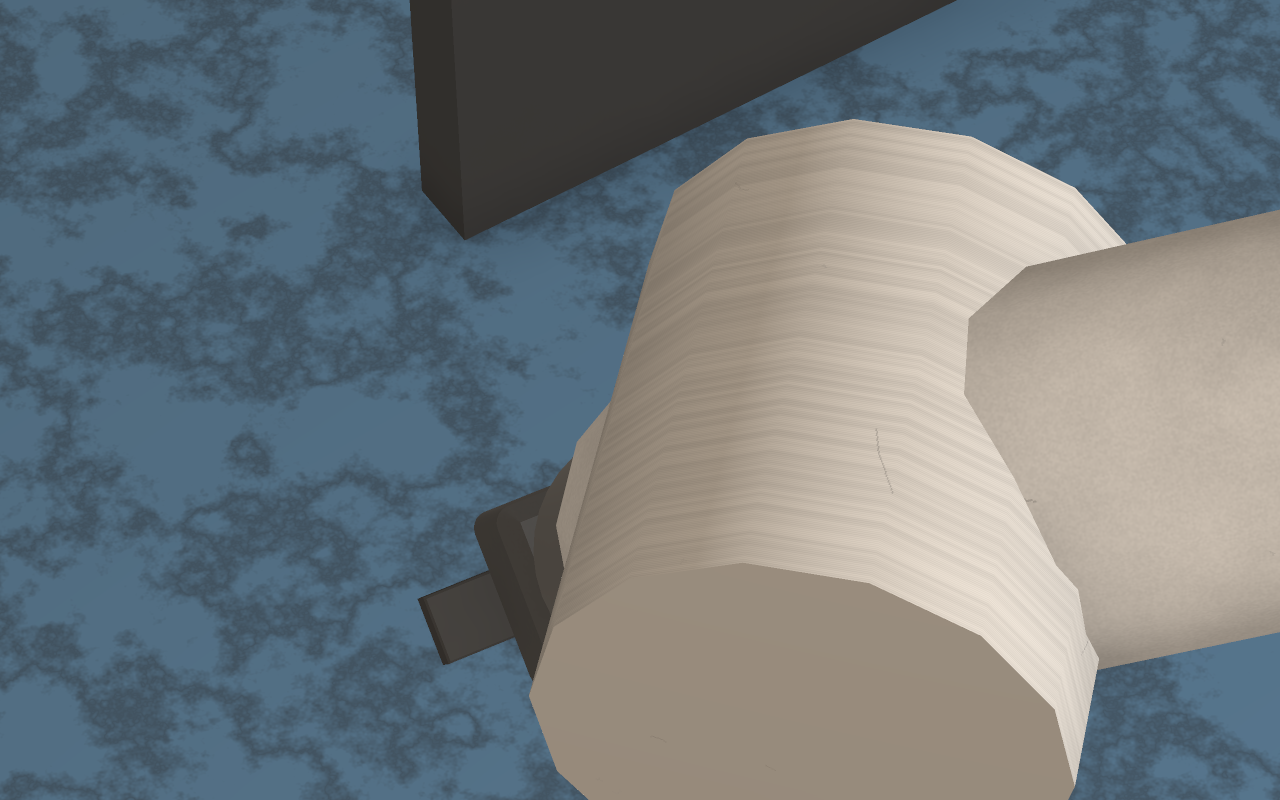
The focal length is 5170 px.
**Question:** Hey, which is nearer the camera, the spot at (1160, 231) or the spot at (822, 284)? Use a full sentence.
**Answer:** Between the spot at (822, 284) and the spot at (1160, 231), the nearer to the camera turns out to be the spot at (822, 284).

**Question:** How far from the camera would you say the spot at (538, 266) is? A rough figure will do. Use a full sentence.
**Answer:** From the lens, the spot at (538, 266) is about 92 inches away.

**Question:** The spot at (787, 163): less than 80 inches from camera? Write 1 for yes and 0 for no.
**Answer:** 1

**Question:** Compare the spot at (1187, 663) with the spot at (1161, 238): which one is closer to the camera? Use a full sentence.
**Answer:** Comparing the spot at (1187, 663) and the spot at (1161, 238), the smaller distance from the camera belongs to the spot at (1161, 238).

**Question:** What's the camera depth reading for the spot at (715, 734)? A rough figure will do. Use a full sentence.
**Answer:** Along the camera's viewing axis, the spot at (715, 734) is 39 inches out.

